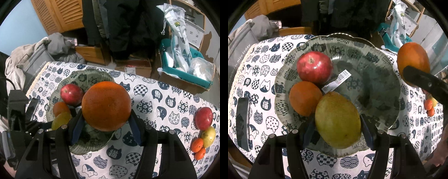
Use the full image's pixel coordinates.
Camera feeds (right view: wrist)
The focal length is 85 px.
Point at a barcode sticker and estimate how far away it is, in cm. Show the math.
Position in the image: (337, 81)
Edges: (323, 92), (349, 72)
Size in pixels = sqrt((349 - 323)^2 + (92 - 72)^2) = 33 px
Real size: about 7.6 cm
Distance = focal length * real size / size in pixels = 85 * 7.6 / 33 = 19.6 cm
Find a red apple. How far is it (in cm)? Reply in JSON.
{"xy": [314, 67], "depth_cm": 13.5}
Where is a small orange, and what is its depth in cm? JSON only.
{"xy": [304, 97], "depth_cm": 12.1}
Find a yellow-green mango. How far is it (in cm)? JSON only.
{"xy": [337, 121], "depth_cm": 8.4}
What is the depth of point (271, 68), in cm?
18.2
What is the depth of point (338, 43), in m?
0.206
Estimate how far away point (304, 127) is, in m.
0.079
